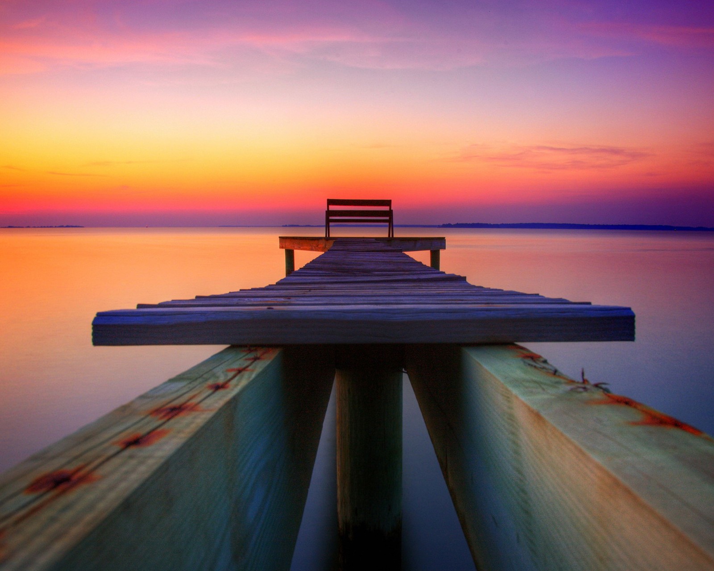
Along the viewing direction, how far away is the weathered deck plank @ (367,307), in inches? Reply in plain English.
In camera coordinates, the weathered deck plank @ (367,307) has a depth of 37.3 in.
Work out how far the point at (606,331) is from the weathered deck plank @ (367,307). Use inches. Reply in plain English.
Measured in 3D, the distance from the point at (606,331) to the weathered deck plank @ (367,307) is 16.2 in.
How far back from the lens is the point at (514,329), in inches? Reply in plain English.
Judging by eye, the point at (514,329) is 33.7 in from the camera.
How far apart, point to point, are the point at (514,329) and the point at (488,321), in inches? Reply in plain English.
The 3D distance between the point at (514,329) and the point at (488,321) comes to 1.7 in.
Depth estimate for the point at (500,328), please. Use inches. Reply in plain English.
The picture puts the point at (500,328) at a depth of 33.7 in.
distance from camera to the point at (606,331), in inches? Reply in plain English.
The distance from the camera to the point at (606,331) is 35.6 in.
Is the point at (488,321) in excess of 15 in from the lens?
Yes
